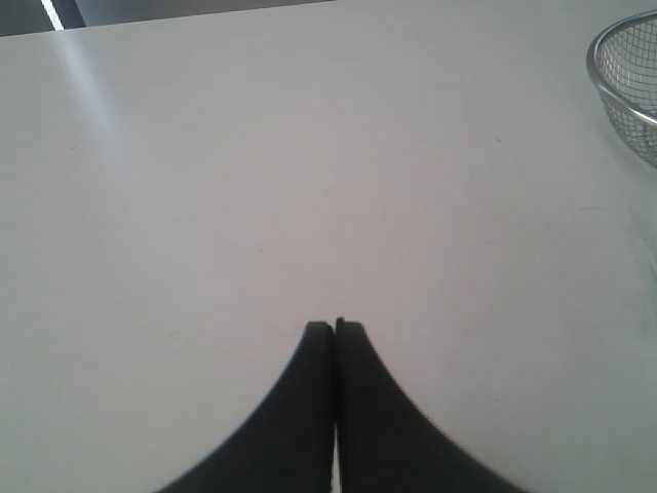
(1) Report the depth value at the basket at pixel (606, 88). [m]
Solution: roughly 0.322 metres
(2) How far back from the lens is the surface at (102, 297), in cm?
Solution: roughly 31.0 centimetres
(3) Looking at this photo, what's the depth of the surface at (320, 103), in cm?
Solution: roughly 47.7 centimetres
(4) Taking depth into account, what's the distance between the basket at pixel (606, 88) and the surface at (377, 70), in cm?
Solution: roughly 24.4 centimetres
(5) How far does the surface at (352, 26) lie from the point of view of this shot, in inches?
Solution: roughly 24.2 inches
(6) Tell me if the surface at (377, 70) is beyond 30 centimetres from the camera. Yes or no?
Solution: yes
